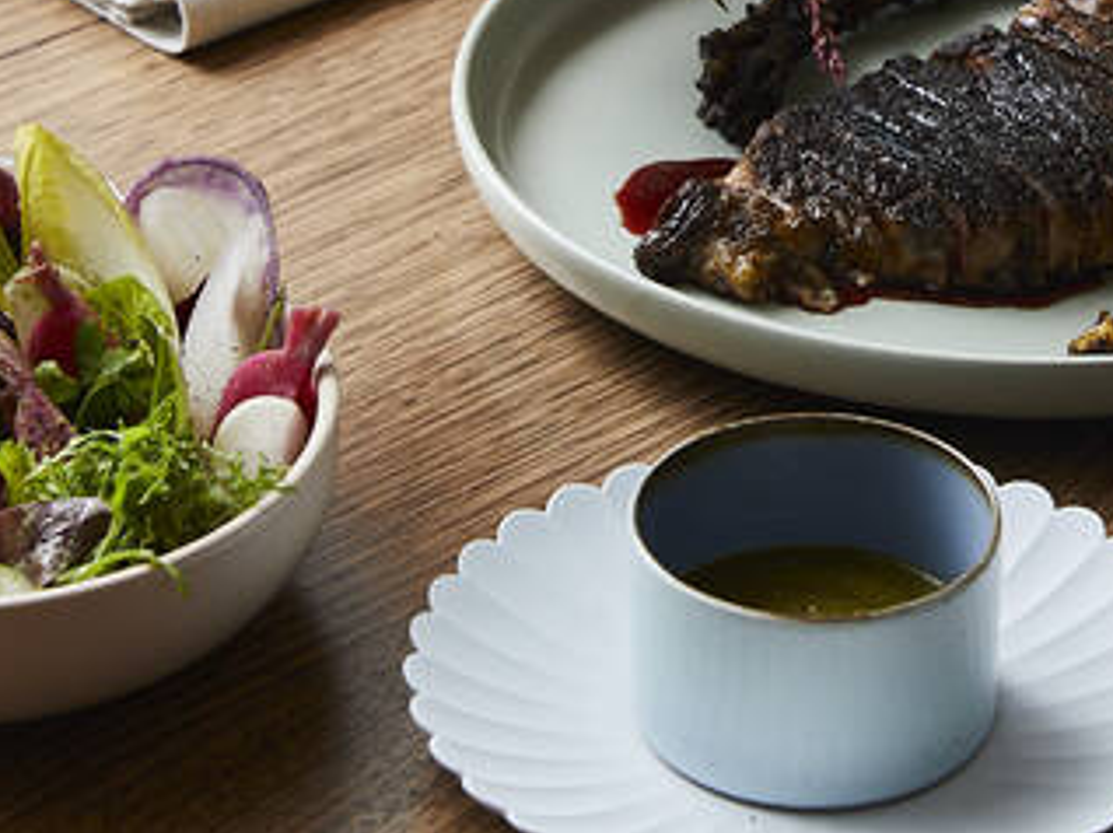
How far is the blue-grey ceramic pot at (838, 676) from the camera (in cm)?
75.6
